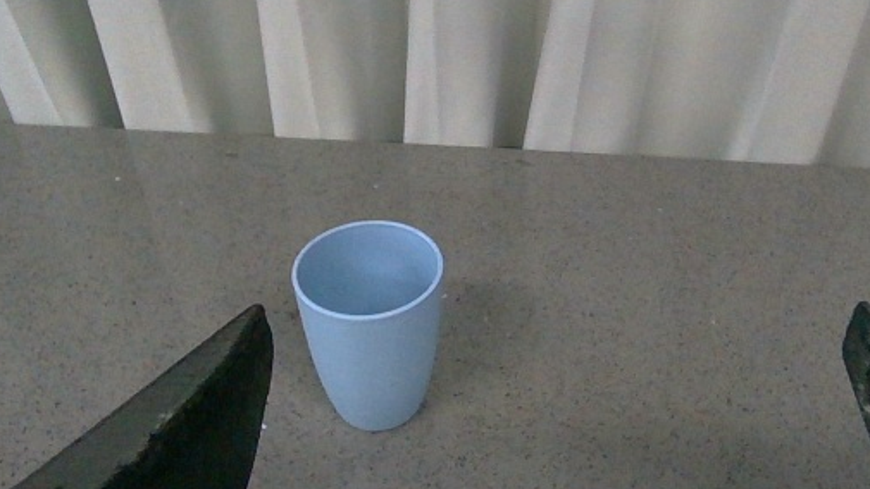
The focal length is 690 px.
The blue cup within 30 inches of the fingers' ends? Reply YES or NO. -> YES
